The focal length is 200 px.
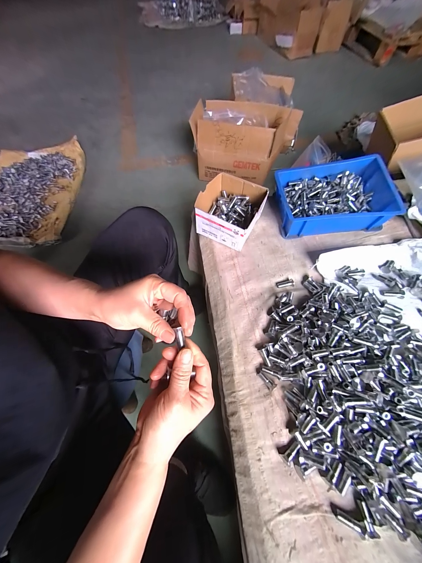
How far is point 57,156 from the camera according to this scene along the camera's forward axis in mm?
1179

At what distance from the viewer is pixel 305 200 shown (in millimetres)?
498

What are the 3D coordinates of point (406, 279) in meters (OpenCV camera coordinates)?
(0.447, -0.005, 0.447)

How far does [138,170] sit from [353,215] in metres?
1.187

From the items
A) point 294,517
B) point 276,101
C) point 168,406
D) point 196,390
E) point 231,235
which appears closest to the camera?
point 168,406

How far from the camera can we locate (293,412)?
0.328 metres

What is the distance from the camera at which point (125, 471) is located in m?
0.196

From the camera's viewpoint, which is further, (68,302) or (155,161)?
(155,161)

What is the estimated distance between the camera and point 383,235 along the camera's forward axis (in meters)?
0.510

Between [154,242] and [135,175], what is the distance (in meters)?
1.026

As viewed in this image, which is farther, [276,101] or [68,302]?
[276,101]

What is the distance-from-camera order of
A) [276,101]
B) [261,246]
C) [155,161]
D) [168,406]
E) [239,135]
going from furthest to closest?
[155,161]
[276,101]
[239,135]
[261,246]
[168,406]

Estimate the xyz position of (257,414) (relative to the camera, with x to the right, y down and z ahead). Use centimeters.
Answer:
(8.0, 22.9, 33.6)

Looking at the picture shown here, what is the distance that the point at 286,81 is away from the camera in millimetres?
1076

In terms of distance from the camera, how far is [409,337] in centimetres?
38.6

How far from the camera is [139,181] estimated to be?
1160mm

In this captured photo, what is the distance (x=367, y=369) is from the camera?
341 mm

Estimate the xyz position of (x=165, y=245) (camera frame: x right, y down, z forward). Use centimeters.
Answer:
(-9.5, -7.5, 40.9)

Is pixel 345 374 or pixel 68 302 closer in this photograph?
pixel 68 302

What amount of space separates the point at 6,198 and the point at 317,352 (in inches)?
60.45

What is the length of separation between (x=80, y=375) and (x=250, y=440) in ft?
0.973

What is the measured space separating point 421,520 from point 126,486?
40.5 centimetres
